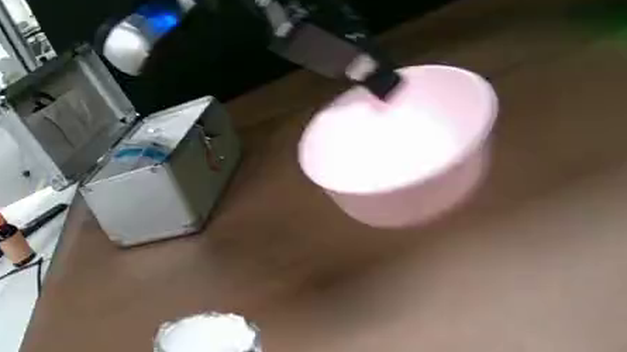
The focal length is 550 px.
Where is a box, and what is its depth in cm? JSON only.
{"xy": [161, 180], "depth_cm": 75.6}
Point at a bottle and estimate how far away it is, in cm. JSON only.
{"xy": [10, 240], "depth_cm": 96.7}
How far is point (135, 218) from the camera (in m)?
0.81
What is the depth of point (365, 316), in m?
0.52
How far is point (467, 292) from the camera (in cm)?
49.1
